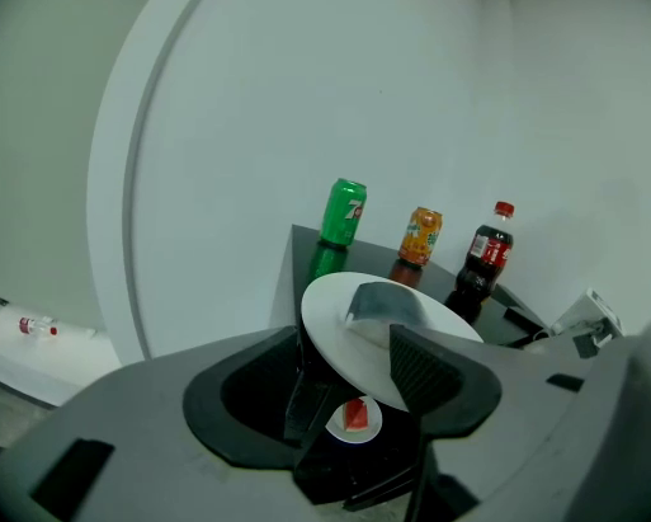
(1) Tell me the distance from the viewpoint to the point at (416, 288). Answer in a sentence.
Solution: From the viewpoint of this photo, the point at (416, 288) is 25.1 centimeters away.
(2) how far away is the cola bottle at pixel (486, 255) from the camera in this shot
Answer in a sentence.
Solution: The estimated depth of the cola bottle at pixel (486, 255) from the camera is 22.3 centimeters.
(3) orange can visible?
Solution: Yes.
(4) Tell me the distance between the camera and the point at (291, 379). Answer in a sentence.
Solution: The z-distance from the camera to the point at (291, 379) is 9.6 centimeters.
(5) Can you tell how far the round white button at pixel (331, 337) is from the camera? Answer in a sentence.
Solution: No round white button in view, so I can't say.
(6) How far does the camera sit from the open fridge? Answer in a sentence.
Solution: I can't tell, because I don't see any open fridge.
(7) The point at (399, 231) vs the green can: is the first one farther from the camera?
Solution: Yes.
